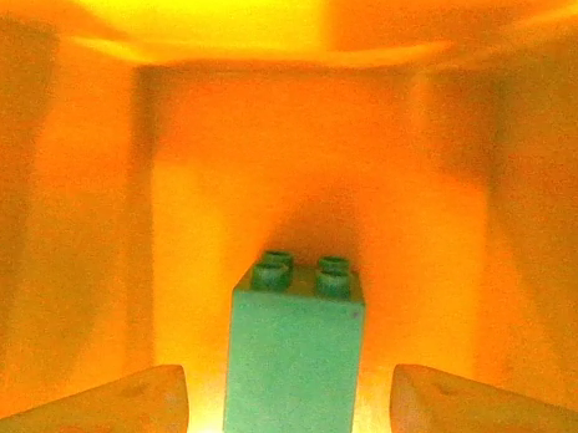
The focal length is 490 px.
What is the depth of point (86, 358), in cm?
12.1
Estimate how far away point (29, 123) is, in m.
0.092
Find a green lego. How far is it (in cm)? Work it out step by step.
Pixel: (297, 325)
Edges: (229, 342), (359, 355)
Apparent span = √((359 − 229)² + (355 − 342)²) = 131 px
Actual span ≈ 3.1 cm
Depth = focal length × actual span / apparent span = 490 × 3.1 / 131 = 11.6 cm
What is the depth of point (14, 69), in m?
0.086
